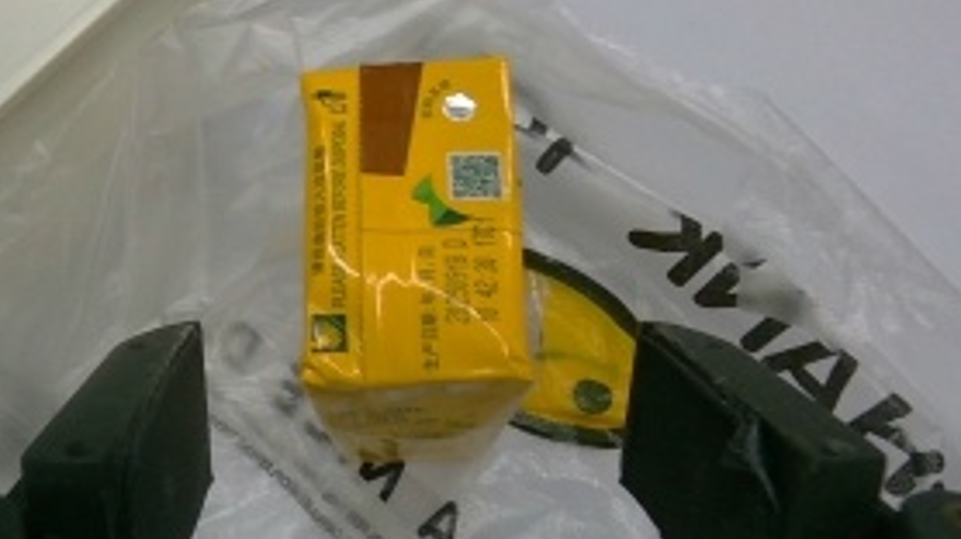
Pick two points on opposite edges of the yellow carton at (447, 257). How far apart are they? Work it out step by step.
True size ≈ 3.9 cm
Edge pixels: (304, 269), (525, 252)
Apparent size = √((525 − 304)² + (269 − 252)²) = 222 px
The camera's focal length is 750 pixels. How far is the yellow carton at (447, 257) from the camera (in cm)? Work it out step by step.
Depth = focal length × true size ÷ apparent size = 750 × 3.9 ÷ 222 = 13.2 cm
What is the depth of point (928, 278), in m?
0.187
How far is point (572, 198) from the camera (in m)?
0.233
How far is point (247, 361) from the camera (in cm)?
23.5
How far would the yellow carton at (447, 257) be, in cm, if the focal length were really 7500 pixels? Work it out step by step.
Depth = focal length × true size ÷ apparent size = 7500 × 3.9 ÷ 222 = 131.8 cm
